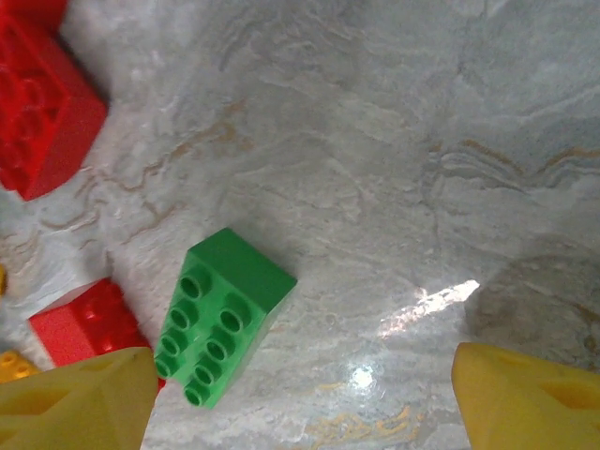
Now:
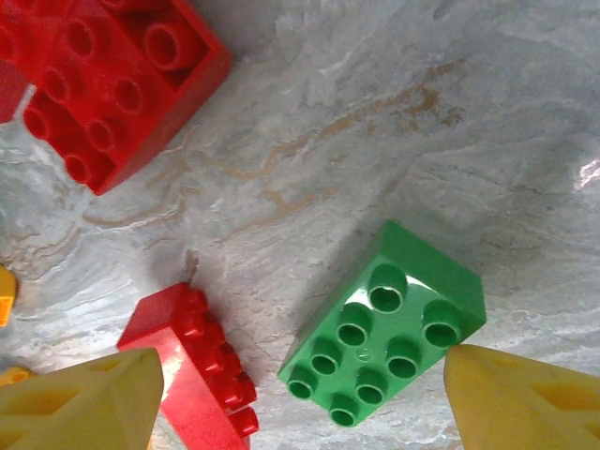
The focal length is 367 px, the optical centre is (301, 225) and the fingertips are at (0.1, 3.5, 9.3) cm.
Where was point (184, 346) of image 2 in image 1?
[81, 325]
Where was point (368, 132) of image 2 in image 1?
[198, 156]
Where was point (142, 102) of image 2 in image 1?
[29, 131]
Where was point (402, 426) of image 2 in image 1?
[274, 422]
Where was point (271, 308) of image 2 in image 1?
[165, 303]
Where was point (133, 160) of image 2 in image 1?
[46, 175]
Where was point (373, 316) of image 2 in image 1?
[196, 305]
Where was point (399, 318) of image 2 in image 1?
[210, 307]
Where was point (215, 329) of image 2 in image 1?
[125, 319]
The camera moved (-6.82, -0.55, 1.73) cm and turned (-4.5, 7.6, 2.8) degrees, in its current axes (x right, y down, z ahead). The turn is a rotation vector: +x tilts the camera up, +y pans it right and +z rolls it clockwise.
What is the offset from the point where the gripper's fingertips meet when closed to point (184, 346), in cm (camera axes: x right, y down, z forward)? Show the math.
In image 1: (81, 325)
Lens distortion: small
Without the rotation = (81, 325) rotated by (4.5, -7.6, -2.8) degrees = (19, 315)
Shift in x = 19 - 184 = -165 px
Pixels from centre = 19 - 301 = -282 px
Depth = (focal length · move right - pixels from centre · move ahead) / shift = (367 · (-6.82) - (-282) · 1.73) / (-165) = (-2502.94 - (-487.86)) / (-165) = -2015.08 / (-165) = 12.2 cm
Right of the camera = (x - centre x) · depth / focal length = (184 - 301) · 12.2 / 367 = -3.9 cm
Down from the camera = (y - centre y) · depth / focal length = (346 - 225) · 12.2 / 367 = 4.0 cm
From the fingertips = (right, down, depth) - fingertips = (-3.9, 4.0, 12.2) - (0.1, 3.5, 9.3) = (-4.0, 0.5, 2.9) cm
Would closing now pinch that exact spot? no
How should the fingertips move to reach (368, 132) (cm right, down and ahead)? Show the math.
In image 1: (198, 156)
Lens distortion: small
Without the rotation = (198, 156) rotated by (4.5, -7.6, -2.8) degrees = (136, 128)
Shift in x = 136 - 368 = -232 px
Pixels from centre = 136 - 301 = -165 px
Depth = (focal length · move right - pixels from centre · move ahead) / shift = (367 · (-6.82) - (-165) · 1.73) / (-232) = (-2502.94 - (-285.45)) / (-232) = -2217.49 / (-232) = 9.6 cm
Right of the camera = (x - centre x) · depth / focal length = (368 - 301) · 9.6 / 367 = 1.8 cm
Down from the camera = (y - centre y) · depth / focal length = (132 - 225) · 9.6 / 367 = -2.4 cm
From the fingertips = (right, down, depth) - fingertips = (1.8, -2.4, 9.6) - (0.1, 3.5, 9.3) = (1.7, -5.9, 0.3) cm
Would closing now pinch that exact spot? no
